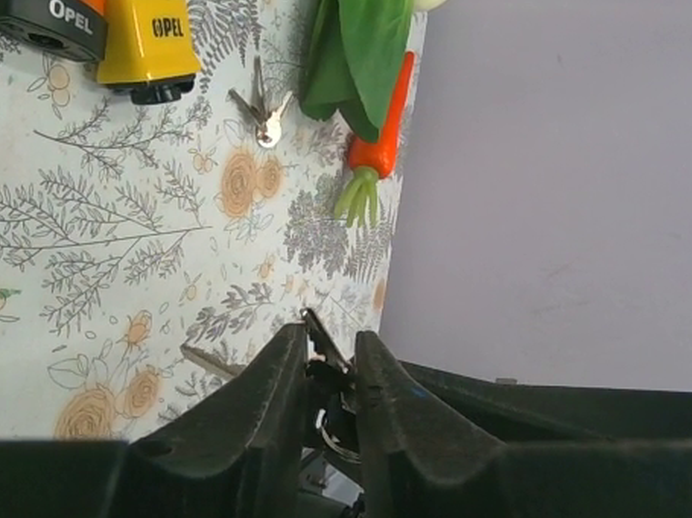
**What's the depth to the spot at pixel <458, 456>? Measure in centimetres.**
7.3cm

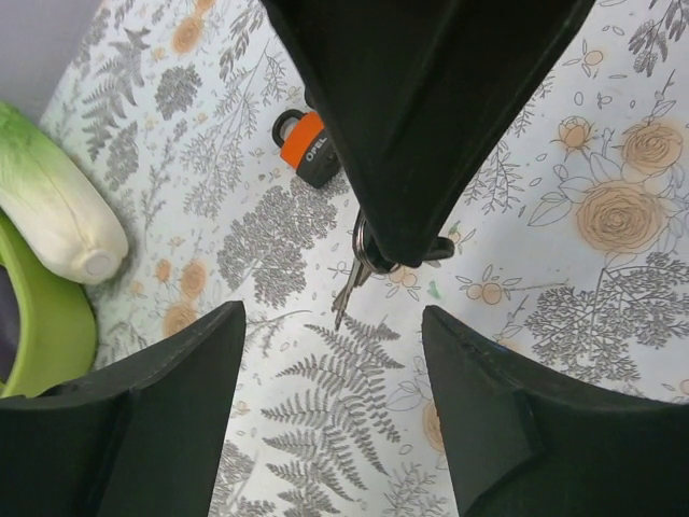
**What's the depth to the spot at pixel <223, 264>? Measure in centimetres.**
34.9cm

